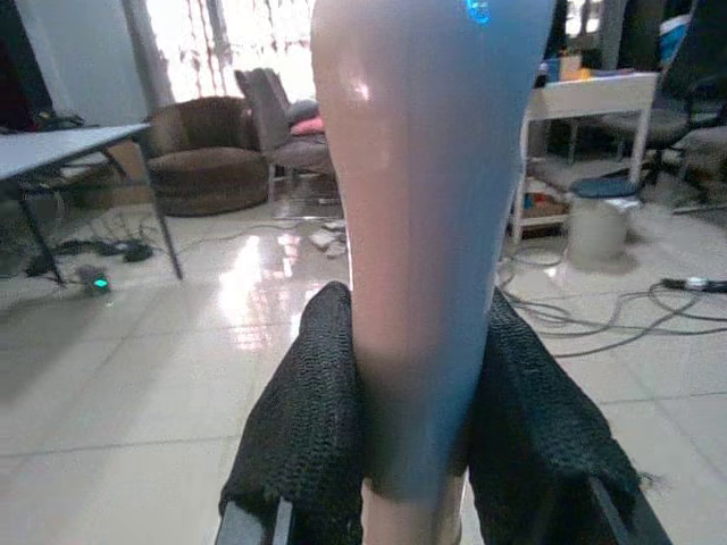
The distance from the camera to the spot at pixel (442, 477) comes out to 78 millimetres.
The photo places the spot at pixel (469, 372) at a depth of 67 millimetres.
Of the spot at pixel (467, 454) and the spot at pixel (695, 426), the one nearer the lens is the spot at pixel (467, 454).
